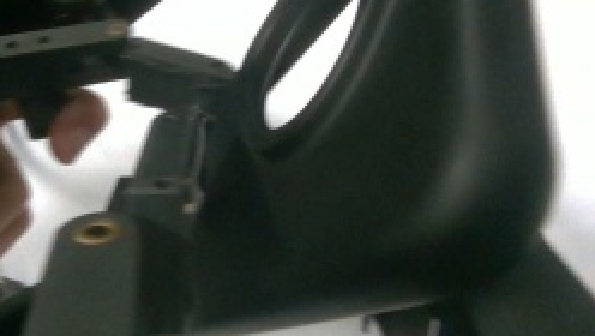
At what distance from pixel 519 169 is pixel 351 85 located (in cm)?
2.6

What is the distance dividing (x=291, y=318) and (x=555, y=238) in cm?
18.2

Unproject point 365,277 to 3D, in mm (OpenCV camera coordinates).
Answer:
(8, 13, 68)

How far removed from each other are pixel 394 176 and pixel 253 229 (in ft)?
0.11

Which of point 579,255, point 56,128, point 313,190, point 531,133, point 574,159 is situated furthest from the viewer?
point 574,159

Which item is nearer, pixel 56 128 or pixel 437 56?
pixel 437 56

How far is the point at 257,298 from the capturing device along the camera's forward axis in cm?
8.4

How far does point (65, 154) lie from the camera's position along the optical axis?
6.80 inches

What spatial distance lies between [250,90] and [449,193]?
99 millimetres

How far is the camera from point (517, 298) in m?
0.07

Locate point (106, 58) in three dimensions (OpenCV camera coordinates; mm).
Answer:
(-60, -35, 157)

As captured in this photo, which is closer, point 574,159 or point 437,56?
point 437,56

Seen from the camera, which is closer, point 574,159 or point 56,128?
point 56,128

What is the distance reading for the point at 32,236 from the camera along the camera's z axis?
329mm

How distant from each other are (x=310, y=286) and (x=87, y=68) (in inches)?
4.61

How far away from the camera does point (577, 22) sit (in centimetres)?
29.2

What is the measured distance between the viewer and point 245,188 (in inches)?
3.80

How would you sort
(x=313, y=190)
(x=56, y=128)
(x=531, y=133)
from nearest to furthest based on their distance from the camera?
1. (x=531, y=133)
2. (x=313, y=190)
3. (x=56, y=128)

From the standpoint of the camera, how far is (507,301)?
6.7cm

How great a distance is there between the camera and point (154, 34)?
1.435 feet

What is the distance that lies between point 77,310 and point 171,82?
0.11m

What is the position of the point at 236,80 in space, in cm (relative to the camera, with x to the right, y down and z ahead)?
(-1.9, -2.7, 15.7)

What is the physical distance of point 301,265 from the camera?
7.7cm
